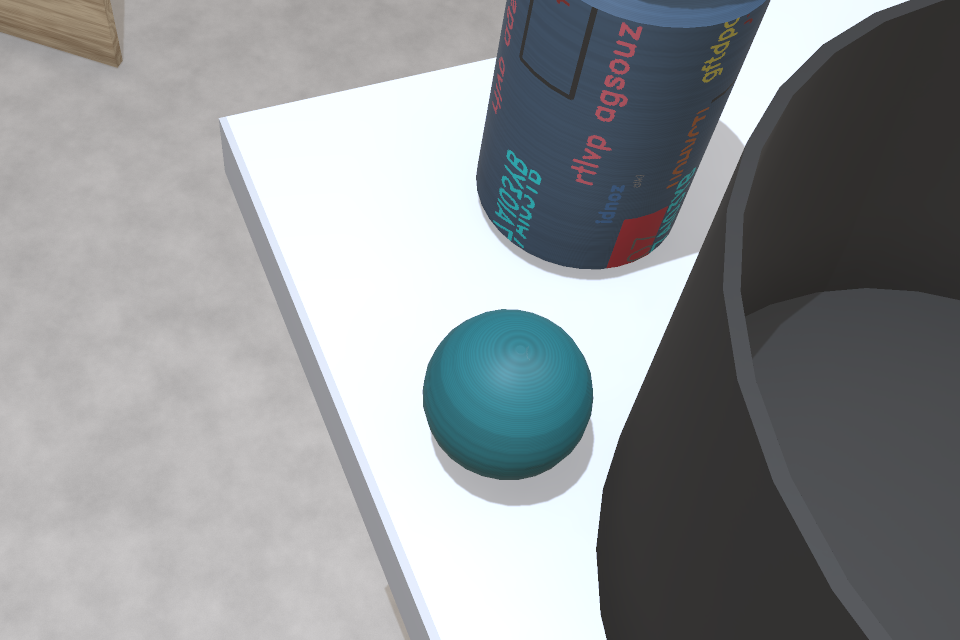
<question>What's the camera's distance to the ball at pixel (507,394) (cm)?</question>
<answer>25cm, roughly.</answer>
<question>In this picture, how far from the camera is point (90,46) (cm)?</question>
<answer>Roughly 131cm.</answer>
<question>Estimate depth: point (406,311). Answer in cm.</question>
<answer>Estimated at 31cm.</answer>
<question>Quick one: point (448,355) or point (470,254), which is farther out from the camera?</question>
<answer>Point (470,254) sits farther back.</answer>
<question>What's the distance from my viewpoint to point (809,542) (cm)?</question>
<answer>Its depth is about 15cm.</answer>
